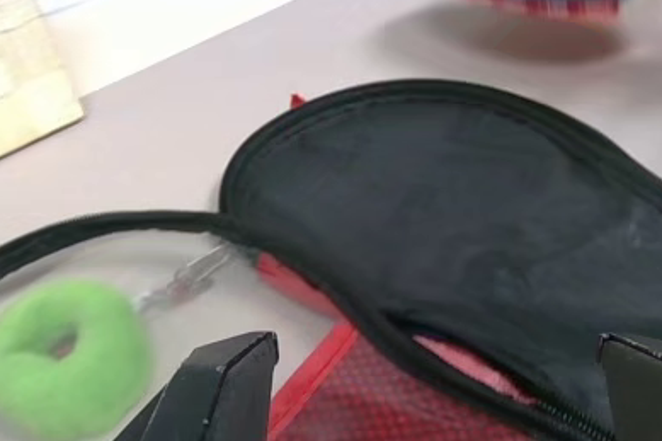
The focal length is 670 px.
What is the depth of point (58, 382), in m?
0.233
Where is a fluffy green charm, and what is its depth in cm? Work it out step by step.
Position in the image: (46, 358)
Edge pixels: (9, 418), (128, 299)
Size in the image = √((128 − 9)² + (418 − 299)²) = 168 px
Actual size ≈ 6.2 cm
Distance from the camera = focal length × actual size / size in the image = 670 × 6.2 / 168 = 24.7 cm
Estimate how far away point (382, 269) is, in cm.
28.0
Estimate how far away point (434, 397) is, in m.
0.218
